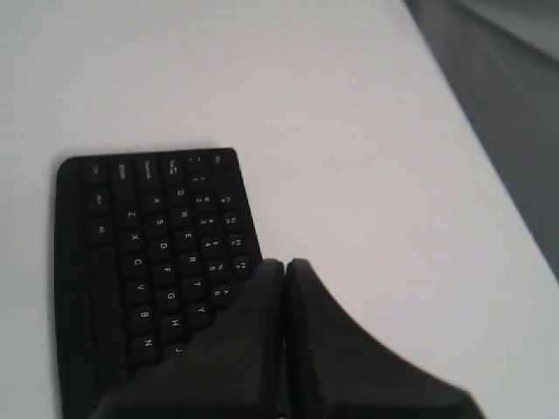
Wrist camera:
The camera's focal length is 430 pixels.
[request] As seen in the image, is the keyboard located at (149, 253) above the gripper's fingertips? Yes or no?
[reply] yes
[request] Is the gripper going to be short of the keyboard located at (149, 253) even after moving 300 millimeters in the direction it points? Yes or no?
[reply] no
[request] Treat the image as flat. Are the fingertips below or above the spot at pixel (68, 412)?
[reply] above
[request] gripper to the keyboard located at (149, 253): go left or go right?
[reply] left
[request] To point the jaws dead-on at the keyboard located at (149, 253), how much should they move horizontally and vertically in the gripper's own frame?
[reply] 94 millimeters to the left and 78 millimeters down
